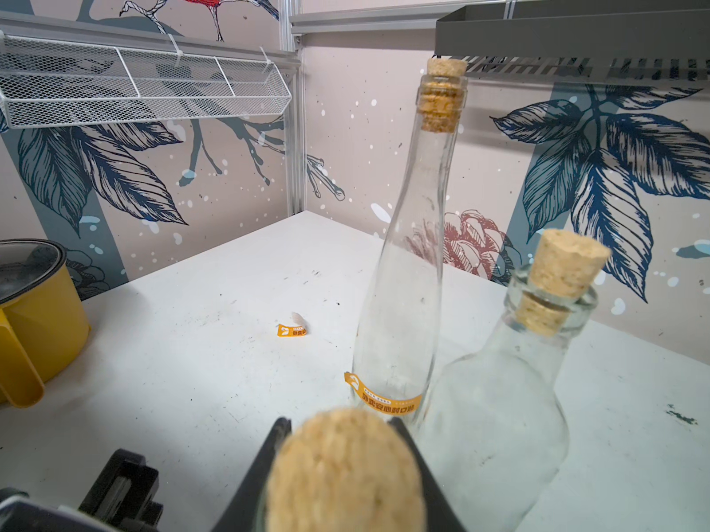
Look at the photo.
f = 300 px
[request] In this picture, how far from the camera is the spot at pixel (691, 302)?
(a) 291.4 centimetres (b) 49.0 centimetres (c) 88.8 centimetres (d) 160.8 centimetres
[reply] b
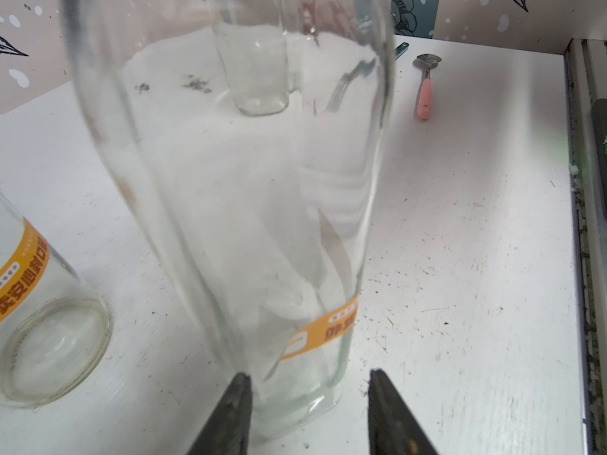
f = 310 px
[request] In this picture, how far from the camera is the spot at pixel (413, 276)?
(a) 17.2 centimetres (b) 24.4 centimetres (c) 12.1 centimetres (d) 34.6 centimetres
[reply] b
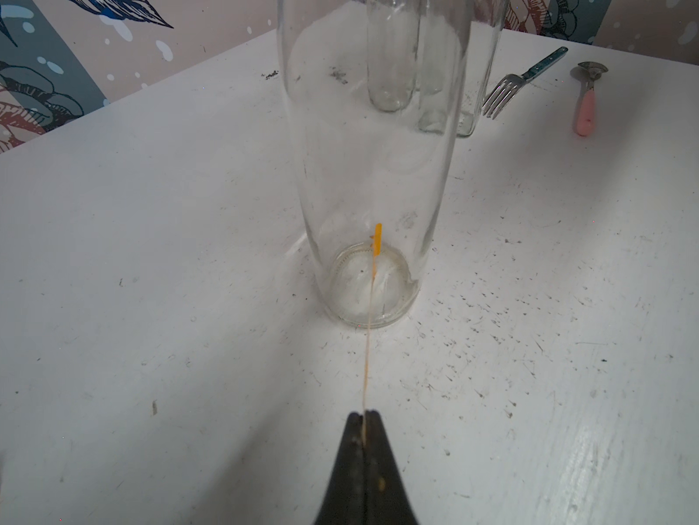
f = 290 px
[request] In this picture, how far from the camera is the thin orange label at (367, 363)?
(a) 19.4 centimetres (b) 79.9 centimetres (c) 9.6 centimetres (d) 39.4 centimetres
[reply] a
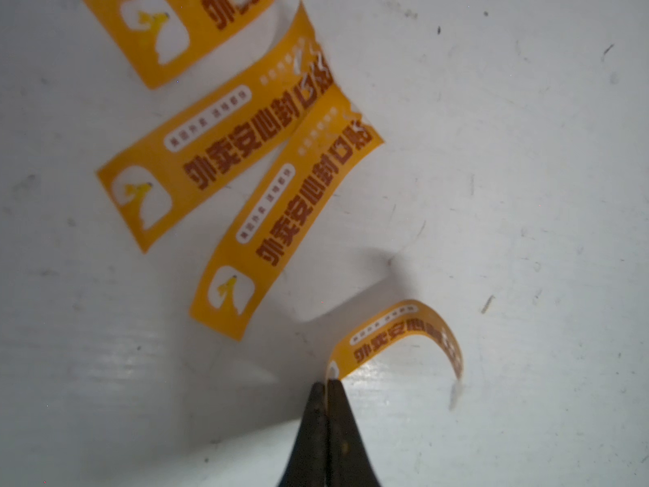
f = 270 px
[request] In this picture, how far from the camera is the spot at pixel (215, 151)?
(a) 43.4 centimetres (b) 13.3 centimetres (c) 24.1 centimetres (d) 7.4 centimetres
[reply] d
